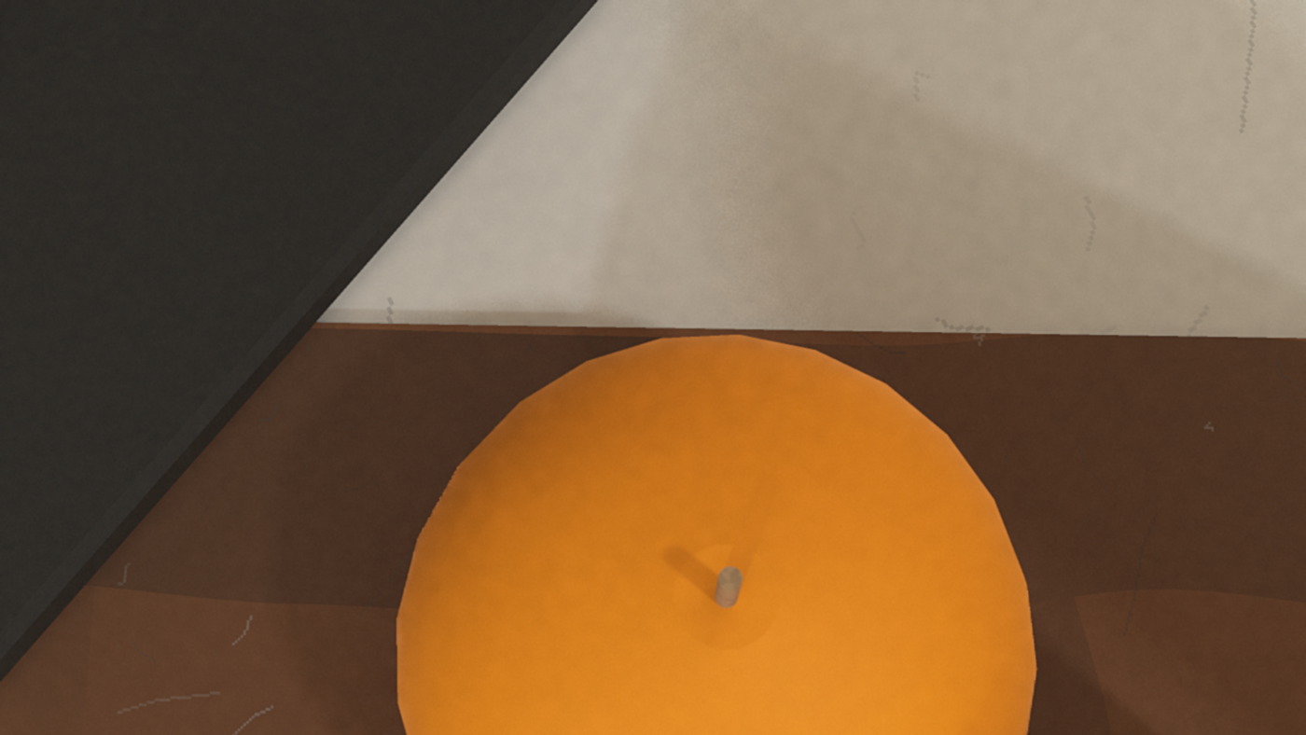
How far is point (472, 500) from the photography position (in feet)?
0.704

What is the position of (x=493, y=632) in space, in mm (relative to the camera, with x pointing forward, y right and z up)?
(203, -18, -29)

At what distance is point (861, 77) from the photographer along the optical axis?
29.9 cm

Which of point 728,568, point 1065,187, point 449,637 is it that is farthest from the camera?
point 1065,187

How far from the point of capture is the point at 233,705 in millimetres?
267

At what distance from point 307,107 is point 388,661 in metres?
0.087

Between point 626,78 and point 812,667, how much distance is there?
0.431ft

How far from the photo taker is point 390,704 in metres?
0.267

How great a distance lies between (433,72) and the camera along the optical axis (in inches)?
11.29

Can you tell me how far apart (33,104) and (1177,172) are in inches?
7.14

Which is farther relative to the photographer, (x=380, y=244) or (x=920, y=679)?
(x=380, y=244)

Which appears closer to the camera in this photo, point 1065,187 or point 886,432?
point 886,432

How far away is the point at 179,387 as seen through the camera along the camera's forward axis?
0.271 metres

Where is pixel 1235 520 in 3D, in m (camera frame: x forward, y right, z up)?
(0.276, 0.088, -0.023)

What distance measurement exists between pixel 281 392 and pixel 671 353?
0.085 m

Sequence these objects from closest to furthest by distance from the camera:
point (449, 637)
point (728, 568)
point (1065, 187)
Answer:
1. point (728, 568)
2. point (449, 637)
3. point (1065, 187)

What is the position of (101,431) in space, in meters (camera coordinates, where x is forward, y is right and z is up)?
(0.269, -0.081, -0.009)

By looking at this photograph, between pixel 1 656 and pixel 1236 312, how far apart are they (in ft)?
0.633

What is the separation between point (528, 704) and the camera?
0.656 feet

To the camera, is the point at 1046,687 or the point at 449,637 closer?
the point at 449,637

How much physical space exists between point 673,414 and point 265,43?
4.56 inches

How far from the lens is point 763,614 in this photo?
7.75 inches

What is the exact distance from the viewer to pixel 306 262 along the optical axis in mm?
277
